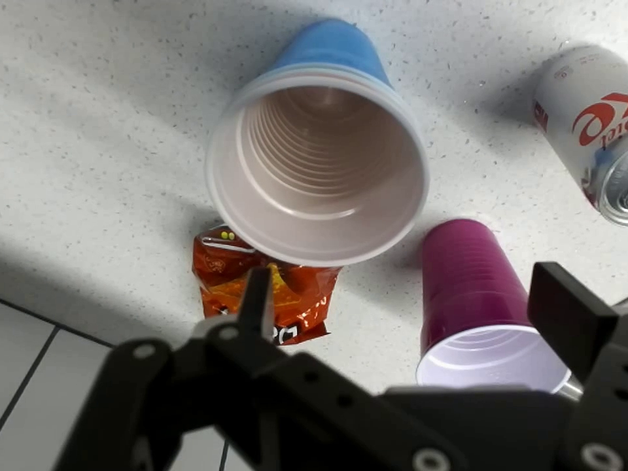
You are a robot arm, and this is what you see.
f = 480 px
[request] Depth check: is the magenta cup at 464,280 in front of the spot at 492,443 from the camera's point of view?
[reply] No.
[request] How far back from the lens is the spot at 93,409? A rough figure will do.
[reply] About 91 millimetres.
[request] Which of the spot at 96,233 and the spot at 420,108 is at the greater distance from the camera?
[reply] The spot at 96,233.
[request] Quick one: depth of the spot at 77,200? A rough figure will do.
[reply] About 375 millimetres.
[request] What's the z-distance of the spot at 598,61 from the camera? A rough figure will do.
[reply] About 260 millimetres.
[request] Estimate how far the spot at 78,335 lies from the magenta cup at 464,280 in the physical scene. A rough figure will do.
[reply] About 383 millimetres.
